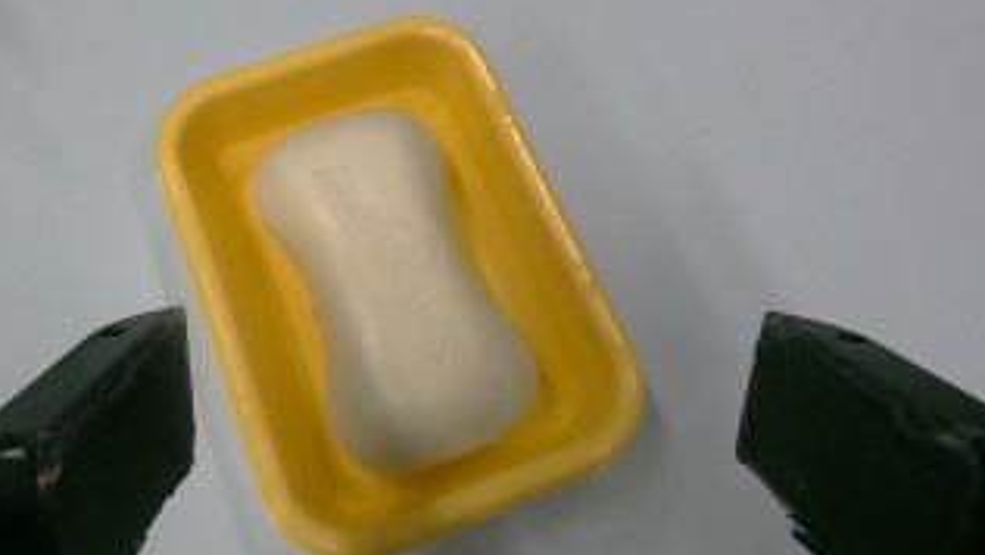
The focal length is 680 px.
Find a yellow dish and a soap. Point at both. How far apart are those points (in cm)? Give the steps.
Yellow dish: pixel (356, 512), depth ≈ 15.8 cm
Soap: pixel (428, 353), depth ≈ 15.4 cm
Difference across the image ≈ 4.1 cm
Depth difference = 15.8 - 15.4 = 0.4 cm
Total distance = √(difference across the image² + depth difference²) = √(4.1² + 0.4²) = 4.1 cm
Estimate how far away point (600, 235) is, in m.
0.210
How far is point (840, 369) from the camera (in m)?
0.075
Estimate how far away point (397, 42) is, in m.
0.186
